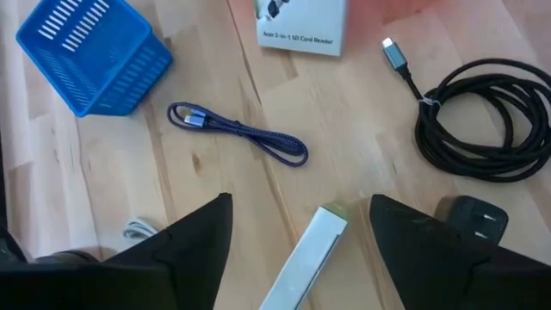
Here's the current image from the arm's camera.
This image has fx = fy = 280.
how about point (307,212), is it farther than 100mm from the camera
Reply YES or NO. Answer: YES
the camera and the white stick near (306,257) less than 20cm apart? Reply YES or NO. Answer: YES
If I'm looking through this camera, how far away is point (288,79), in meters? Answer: It's roughly 0.272m from the lens.
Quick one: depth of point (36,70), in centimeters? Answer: Point (36,70) sits about 37.3cm away.
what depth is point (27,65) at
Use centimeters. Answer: Its depth is about 38.0cm.
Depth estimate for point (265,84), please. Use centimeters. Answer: Close to 27.8cm.
